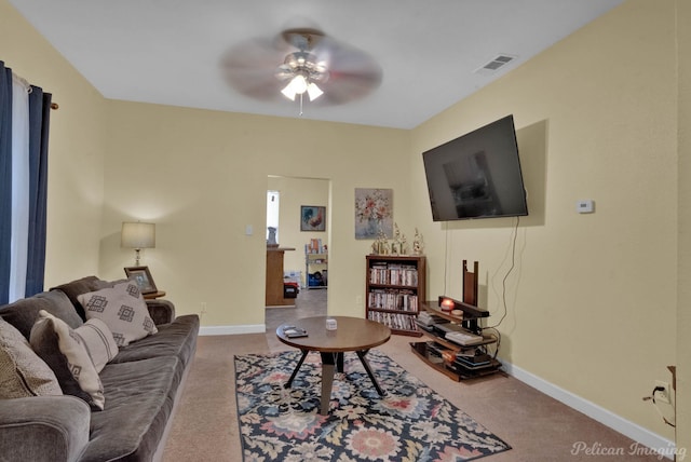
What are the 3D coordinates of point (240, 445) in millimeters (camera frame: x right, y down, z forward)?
(-601, 1224, 2014)

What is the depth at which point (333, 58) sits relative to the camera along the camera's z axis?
297 centimetres

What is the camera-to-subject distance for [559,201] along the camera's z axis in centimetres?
270

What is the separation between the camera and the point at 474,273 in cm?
337

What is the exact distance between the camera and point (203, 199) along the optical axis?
14.0ft

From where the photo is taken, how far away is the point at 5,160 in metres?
2.23

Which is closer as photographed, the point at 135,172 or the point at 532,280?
the point at 532,280

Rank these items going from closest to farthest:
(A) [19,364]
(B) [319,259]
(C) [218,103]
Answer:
(A) [19,364], (C) [218,103], (B) [319,259]

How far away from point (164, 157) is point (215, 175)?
23.5 inches

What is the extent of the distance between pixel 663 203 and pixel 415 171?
3.07 meters

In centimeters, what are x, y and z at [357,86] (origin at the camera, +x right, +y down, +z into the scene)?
(13, -146, 357)

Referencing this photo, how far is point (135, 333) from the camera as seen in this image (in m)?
2.53

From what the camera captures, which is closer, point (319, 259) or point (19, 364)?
point (19, 364)

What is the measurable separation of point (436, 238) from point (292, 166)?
2.06 meters

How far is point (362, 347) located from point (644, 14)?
2.72 metres

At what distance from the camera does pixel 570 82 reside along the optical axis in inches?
103

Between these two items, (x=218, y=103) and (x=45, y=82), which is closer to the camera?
(x=45, y=82)

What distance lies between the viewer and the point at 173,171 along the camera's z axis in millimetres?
4188

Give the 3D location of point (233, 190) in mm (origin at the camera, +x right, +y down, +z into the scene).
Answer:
(-1387, -503, 4375)

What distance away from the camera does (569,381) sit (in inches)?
101

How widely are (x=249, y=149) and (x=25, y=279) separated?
2.60 meters

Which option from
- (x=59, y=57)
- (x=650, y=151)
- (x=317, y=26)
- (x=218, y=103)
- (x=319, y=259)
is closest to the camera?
(x=650, y=151)

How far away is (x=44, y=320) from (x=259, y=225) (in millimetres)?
2925
